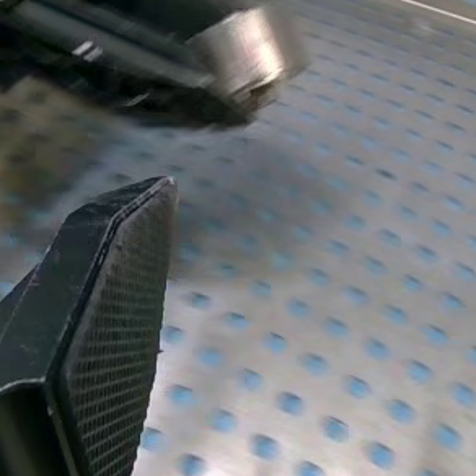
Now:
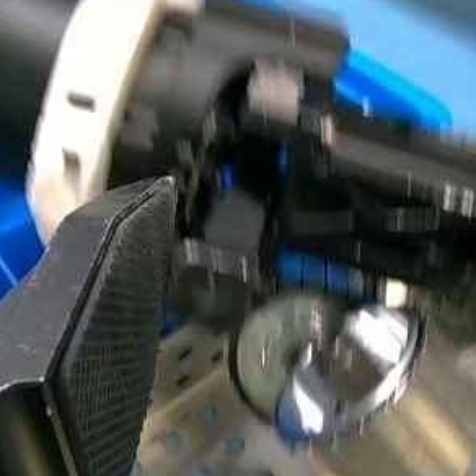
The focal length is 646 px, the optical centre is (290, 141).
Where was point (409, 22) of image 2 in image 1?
out of view
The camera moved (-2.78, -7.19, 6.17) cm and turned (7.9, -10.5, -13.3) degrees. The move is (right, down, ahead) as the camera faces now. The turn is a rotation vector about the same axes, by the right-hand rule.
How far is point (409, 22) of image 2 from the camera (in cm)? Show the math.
Match in image 1: out of view, so can't triangulate
Depth by eye: about 47.9 cm
